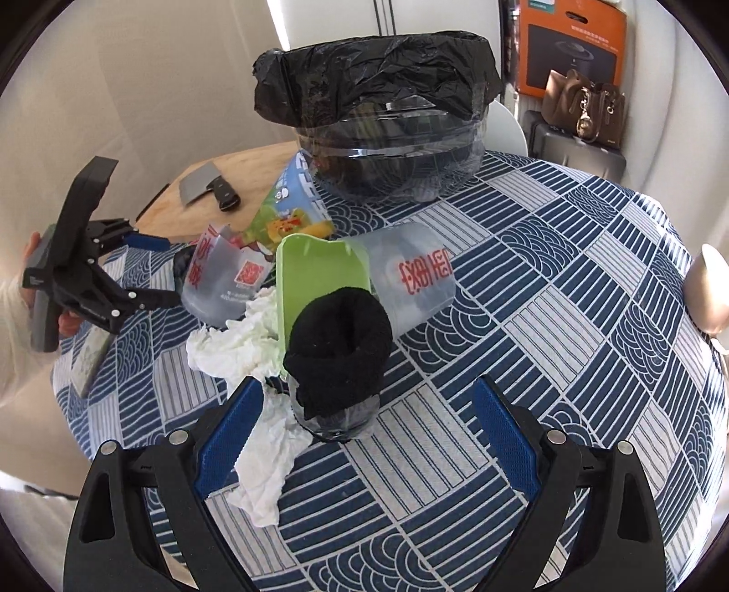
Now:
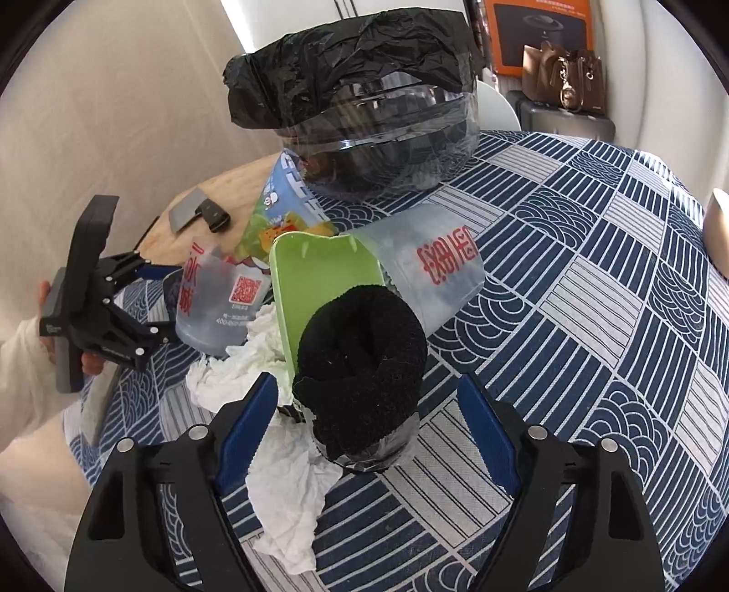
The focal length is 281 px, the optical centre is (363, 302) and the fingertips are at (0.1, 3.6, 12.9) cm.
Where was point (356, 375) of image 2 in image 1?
[334, 357]
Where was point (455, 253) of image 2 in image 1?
[431, 271]
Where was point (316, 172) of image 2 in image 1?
[326, 171]
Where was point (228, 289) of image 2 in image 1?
[235, 271]
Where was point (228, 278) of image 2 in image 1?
[235, 260]
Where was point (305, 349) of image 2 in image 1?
[296, 332]
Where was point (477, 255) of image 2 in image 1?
[450, 275]
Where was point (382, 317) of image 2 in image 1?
[362, 315]
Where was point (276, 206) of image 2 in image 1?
[285, 200]
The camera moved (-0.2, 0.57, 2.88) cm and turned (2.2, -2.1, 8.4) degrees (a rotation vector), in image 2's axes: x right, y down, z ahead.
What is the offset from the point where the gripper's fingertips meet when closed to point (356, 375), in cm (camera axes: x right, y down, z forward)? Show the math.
In image 1: (334, 357)
Lens distortion: small
With the camera's turn undone = (334, 357) rotated by (-2.2, 2.1, -8.4) degrees = (353, 371)
Parallax in y = 371 - 375 = -4 px, too small to triangulate
Depth ≈ 9.9 cm
Right of the camera = (x - centre x) × depth / focal length = (356 - 363) × 9.9 / 281 = -0.2 cm
Down from the camera = (y - centre y) × depth / focal length = (375 - 302) × 9.9 / 281 = 2.6 cm
From the fingertips = (right, down, depth) - fingertips = (-0.2, 2.6, 9.9) - (0.1, 3.6, 12.9) = (-0.3, -1.0, -3.0) cm
Would closing now pinch that exact spot? maybe
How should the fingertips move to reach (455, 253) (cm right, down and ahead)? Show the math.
In image 1: (431, 271)
Lens distortion: too large to triangulate
Depth ≈ 13.4 cm
Right of the camera ≈ 4.6 cm
Down from the camera ≈ -2.4 cm
From the fingertips = (right, down, depth) - fingertips = (4.6, -2.4, 13.4) - (0.1, 3.6, 12.9) = (4.5, -6.0, 0.5) cm
Would closing now pinch that exact spot? no
